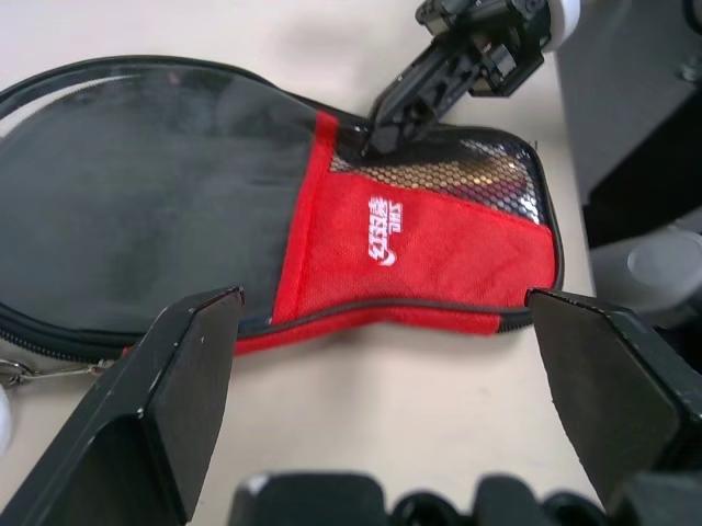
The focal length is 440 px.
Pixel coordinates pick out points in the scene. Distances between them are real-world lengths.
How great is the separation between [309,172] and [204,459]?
167 millimetres

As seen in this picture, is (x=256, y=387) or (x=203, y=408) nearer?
(x=203, y=408)

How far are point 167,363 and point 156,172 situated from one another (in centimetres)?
16.9

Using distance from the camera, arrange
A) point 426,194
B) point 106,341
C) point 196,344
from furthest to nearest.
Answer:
point 426,194 → point 106,341 → point 196,344

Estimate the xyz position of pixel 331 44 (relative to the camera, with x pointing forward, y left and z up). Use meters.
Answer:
(0.315, 0.015, 0.163)

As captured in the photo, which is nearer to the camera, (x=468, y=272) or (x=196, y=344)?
(x=196, y=344)

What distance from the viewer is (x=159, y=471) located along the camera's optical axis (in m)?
0.062

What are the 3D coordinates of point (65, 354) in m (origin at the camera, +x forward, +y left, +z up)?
(0.160, 0.107, -0.034)

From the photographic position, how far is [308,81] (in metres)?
0.286

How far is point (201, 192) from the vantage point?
206 mm

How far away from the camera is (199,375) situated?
0.073 meters

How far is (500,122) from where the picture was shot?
0.914 ft

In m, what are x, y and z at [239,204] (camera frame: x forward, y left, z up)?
(0.206, 0.054, 0.029)

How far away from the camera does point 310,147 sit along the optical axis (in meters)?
0.230

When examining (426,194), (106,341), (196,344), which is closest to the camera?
(196,344)

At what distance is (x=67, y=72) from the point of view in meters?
0.226

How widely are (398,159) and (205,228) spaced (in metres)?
0.107

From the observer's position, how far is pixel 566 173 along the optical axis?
259 mm

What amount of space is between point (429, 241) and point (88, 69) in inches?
8.03

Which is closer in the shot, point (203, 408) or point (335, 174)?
point (203, 408)

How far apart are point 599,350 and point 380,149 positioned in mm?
174

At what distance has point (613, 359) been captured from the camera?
7.1cm

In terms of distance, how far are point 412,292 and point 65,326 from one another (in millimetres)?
137
